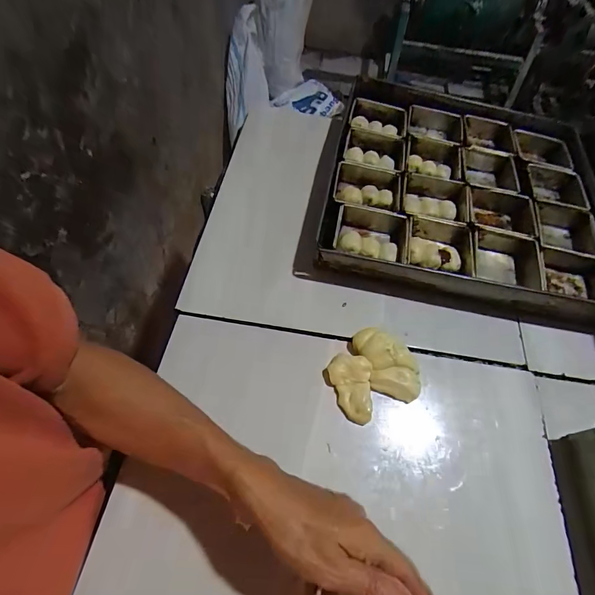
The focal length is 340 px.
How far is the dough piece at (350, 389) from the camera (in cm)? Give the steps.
Endpoints: (347, 352), (348, 420)
Actual size ~ 8.5 cm
Apparent size = sqrt((348 - 347)**2 + (420 - 352)**2) = 68 px
Distance = focal length * actual size / apparent size = 340 * 8.5 / 68 = 42.5 cm
